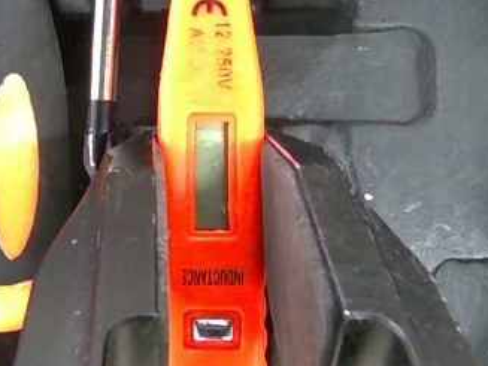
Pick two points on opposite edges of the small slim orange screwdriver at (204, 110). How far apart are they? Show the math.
True span ≈ 1.7 cm
Endpoints: (157, 111), (263, 110)
Span in the image = √((263 − 157)² + (111 − 110)²) = 106 px
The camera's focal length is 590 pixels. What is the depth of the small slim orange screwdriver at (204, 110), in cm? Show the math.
Distance = focal length × true span ÷ span in the image = 590 × 1.7 ÷ 106 = 9.5 cm
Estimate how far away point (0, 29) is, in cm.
10.3
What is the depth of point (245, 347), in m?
0.090
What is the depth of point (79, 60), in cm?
11.0
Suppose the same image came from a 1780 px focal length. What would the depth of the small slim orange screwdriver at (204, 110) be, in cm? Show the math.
Distance = focal length × true span ÷ span in the image = 1780 × 1.7 ÷ 106 = 28.5 cm
